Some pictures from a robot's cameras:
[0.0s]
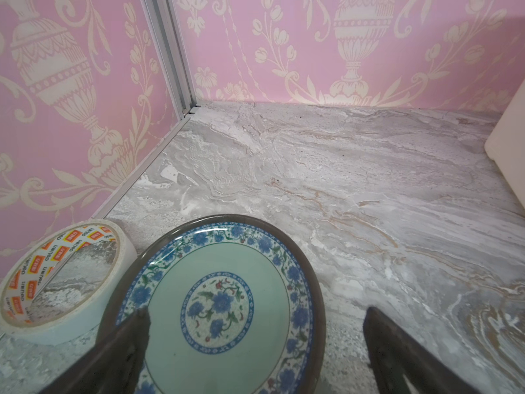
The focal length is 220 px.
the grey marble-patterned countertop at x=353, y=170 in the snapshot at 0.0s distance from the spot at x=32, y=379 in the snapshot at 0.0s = 322 millimetres
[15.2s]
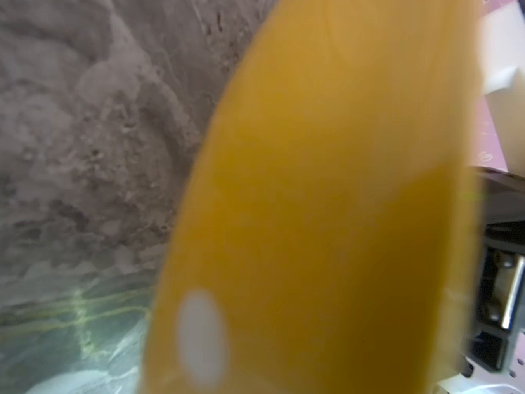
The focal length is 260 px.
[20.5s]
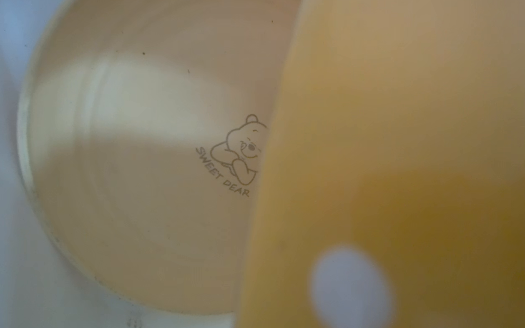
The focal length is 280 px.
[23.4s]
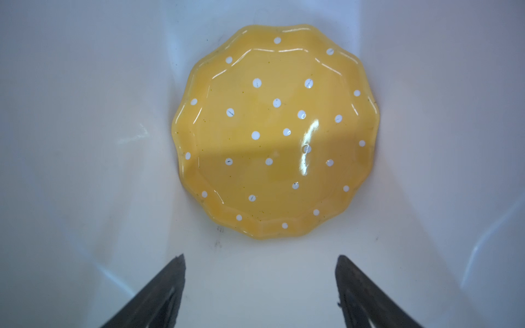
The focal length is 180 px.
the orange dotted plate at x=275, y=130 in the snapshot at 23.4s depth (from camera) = 190 millimetres
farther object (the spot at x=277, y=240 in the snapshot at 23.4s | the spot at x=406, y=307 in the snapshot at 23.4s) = The spot at x=277, y=240 in the snapshot at 23.4s
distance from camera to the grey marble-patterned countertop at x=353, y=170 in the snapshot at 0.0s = 268 millimetres
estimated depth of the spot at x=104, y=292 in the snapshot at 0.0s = 158 millimetres
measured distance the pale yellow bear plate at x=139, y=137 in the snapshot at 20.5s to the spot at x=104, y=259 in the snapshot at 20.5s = 62 millimetres
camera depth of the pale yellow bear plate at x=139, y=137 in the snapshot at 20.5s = 154 millimetres
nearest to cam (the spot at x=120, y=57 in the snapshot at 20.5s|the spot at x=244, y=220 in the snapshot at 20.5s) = The spot at x=120, y=57 in the snapshot at 20.5s
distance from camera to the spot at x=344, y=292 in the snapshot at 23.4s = 86 millimetres
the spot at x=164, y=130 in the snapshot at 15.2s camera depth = 73 millimetres
